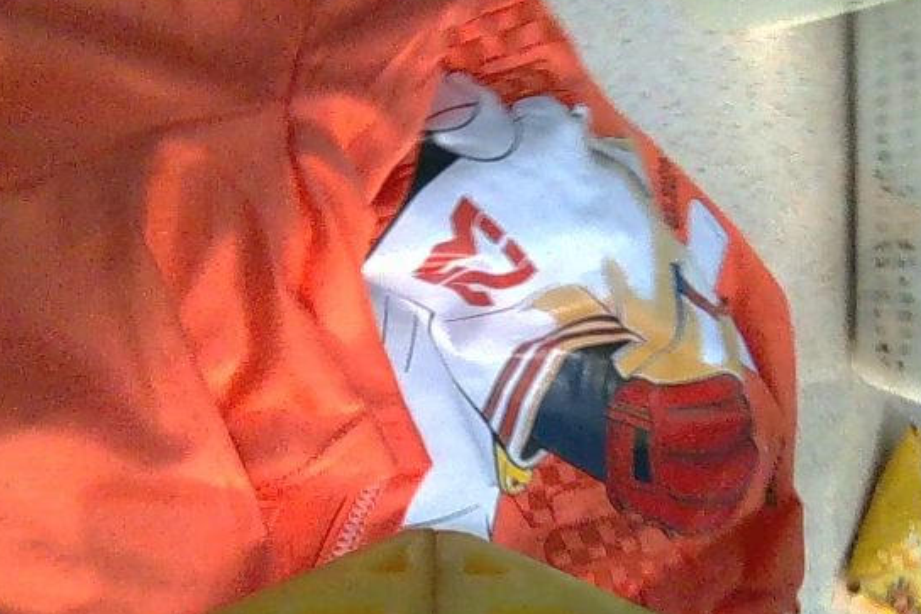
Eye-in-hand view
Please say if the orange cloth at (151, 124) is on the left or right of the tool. left
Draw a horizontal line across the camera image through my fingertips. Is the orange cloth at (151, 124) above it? yes
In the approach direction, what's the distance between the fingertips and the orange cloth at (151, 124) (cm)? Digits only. 6.9
